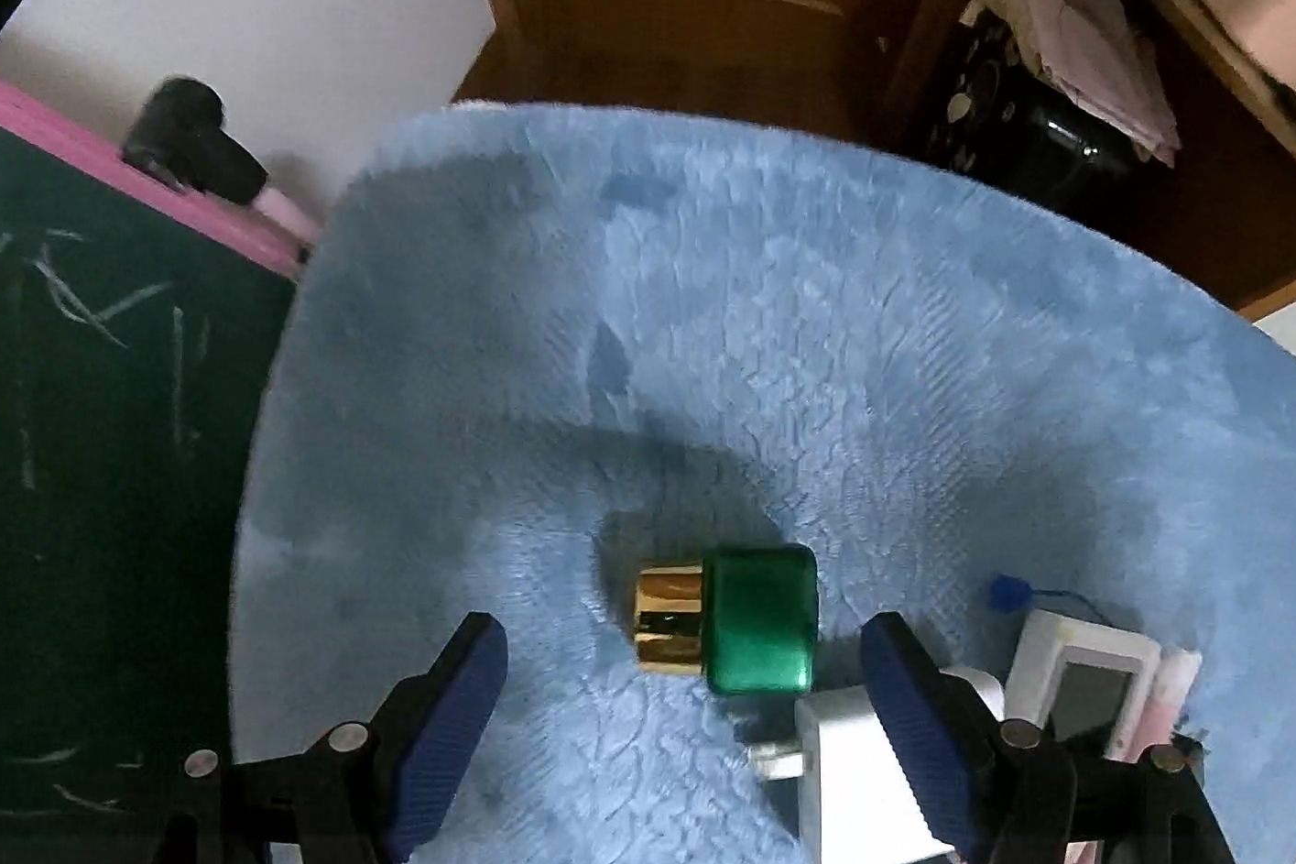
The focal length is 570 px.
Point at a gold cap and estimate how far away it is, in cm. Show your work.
Location: (668, 595)
Opposite edges: (667, 672), (668, 566)
Size in the image = sqrt((668 - 667)^2 + (672 - 566)^2) = 106 px
Actual size ≈ 2.6 cm
Depth = focal length * actual size / size in the image = 570 * 2.6 / 106 = 14.0 cm
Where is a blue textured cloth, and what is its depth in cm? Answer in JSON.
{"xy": [576, 346], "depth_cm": 16.5}
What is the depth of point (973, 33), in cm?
66.4
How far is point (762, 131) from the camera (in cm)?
18.0
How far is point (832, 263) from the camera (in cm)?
17.2
